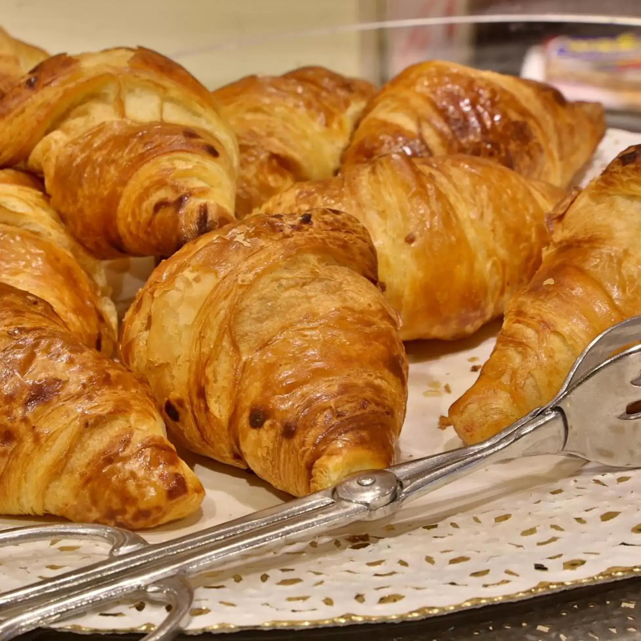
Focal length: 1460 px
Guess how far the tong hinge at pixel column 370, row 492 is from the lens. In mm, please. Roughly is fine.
392 millimetres.

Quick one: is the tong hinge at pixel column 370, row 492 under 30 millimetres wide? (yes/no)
Yes.

